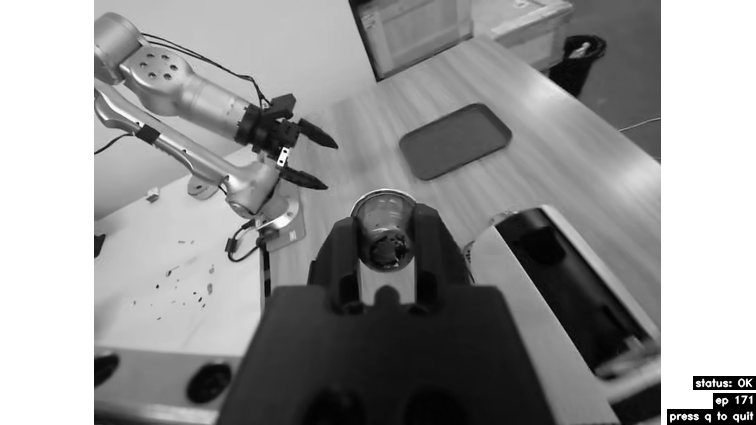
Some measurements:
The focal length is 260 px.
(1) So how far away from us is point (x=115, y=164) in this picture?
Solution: Maybe 83.1 cm.
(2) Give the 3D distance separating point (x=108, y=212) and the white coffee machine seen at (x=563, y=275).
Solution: Best guess: 137.5 cm.
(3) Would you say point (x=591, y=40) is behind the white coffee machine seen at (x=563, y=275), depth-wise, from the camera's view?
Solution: yep
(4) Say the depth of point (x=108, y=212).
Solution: About 93.9 cm from the camera.
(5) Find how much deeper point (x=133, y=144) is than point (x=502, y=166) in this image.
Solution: About 24.5 cm further away.
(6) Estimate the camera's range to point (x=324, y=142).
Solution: Roughly 50.2 cm from the viewpoint.
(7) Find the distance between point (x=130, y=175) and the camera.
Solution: It's 87.7 cm away.
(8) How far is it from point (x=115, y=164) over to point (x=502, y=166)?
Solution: Around 116.5 cm, point to point.
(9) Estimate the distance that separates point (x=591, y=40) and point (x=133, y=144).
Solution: I'd say 212.1 cm.
